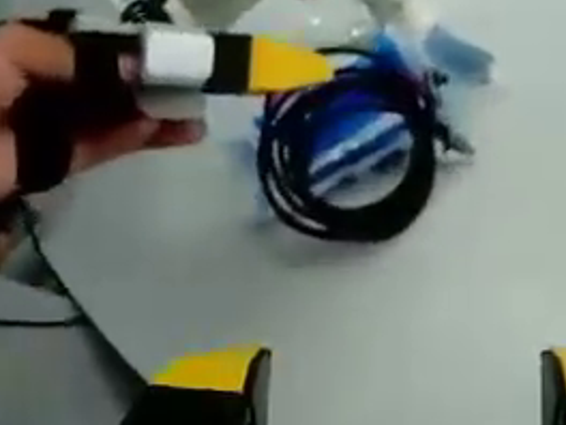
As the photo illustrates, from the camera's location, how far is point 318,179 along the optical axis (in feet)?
1.003

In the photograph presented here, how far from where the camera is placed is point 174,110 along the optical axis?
20.1 centimetres

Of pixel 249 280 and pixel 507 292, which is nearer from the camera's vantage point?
pixel 507 292

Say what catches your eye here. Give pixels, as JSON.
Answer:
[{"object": "coiled black cable", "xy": [348, 149]}]

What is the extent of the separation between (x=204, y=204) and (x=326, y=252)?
0.153 metres

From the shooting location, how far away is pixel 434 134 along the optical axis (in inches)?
10.49

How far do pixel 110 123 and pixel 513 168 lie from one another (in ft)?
0.733

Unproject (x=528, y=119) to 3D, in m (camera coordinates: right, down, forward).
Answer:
(0.154, -0.057, 0.252)

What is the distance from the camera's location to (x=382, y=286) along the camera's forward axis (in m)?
0.242

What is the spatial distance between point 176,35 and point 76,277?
1.193 feet

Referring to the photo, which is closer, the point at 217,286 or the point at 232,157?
the point at 217,286

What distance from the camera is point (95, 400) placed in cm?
31.8

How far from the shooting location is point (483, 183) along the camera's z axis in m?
0.244

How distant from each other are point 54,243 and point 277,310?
0.409 m

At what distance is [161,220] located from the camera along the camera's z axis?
42.4 cm

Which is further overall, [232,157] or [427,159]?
[232,157]

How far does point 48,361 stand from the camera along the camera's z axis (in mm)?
341

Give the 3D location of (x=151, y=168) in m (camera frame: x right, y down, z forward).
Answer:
(-0.155, -0.046, 0.513)
